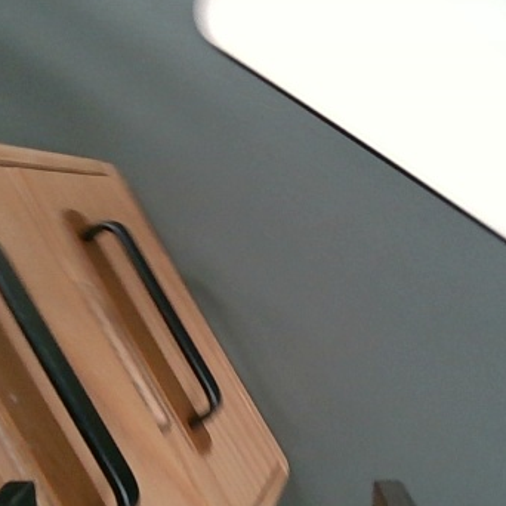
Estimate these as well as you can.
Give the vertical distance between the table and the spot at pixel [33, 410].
27.0 centimeters
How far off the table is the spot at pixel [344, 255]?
0.0 centimeters
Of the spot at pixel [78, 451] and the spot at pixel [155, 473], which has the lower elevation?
The spot at pixel [155, 473]
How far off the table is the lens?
50.5 centimeters
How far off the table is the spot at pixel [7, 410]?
28.5 centimeters
